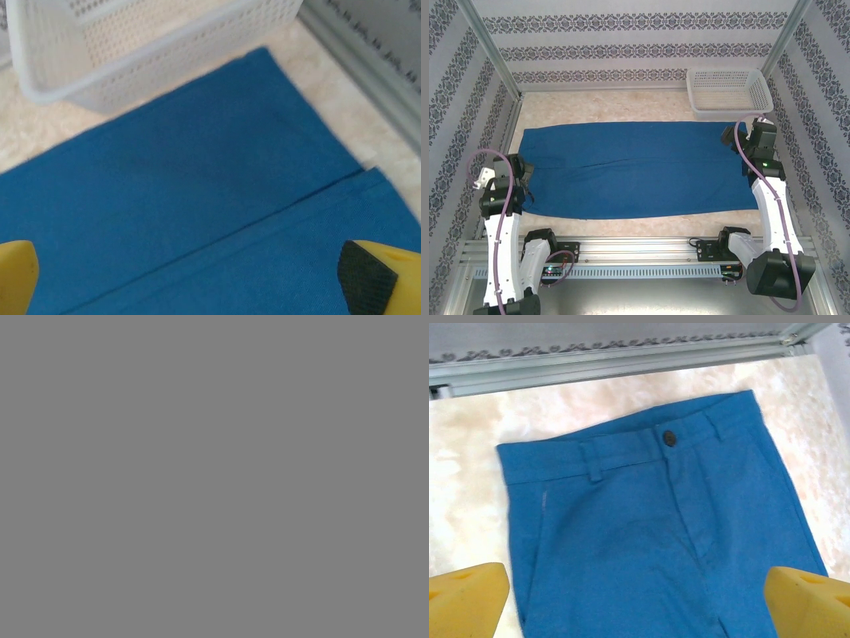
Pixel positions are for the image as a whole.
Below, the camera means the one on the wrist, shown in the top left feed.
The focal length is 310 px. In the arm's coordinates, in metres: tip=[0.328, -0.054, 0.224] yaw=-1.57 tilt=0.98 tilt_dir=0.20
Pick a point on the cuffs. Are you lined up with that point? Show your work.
Cuffs: pixel (332, 158)
Going straight down, the gripper lands at: (256, 289)
Gap right in the picture ≈ 0.085 m
Gap up in the picture ≈ 0.113 m
Picture right, in the arm's axes = (cos(yaw), sin(yaw)) = (cos(-1.57), sin(-1.57)) = (0.001, -1.000)
Picture up, in the arm's axes = (-sin(yaw), cos(yaw)) = (1.000, 0.001)
Move = gap right × picture right + gap up × picture up = 0.085 × (0.001, -1.000) + 0.113 × (1.000, 0.001) = (0.113, -0.085) m
Target = tip + move = (0.328, -0.054) + (0.113, -0.085) = (0.441, -0.139) m
Distance to move = √(0.113² + (-0.085)²) = 0.141 m
Lined up (within 0.02 m)? 0.141 ≥ 0.02, so no
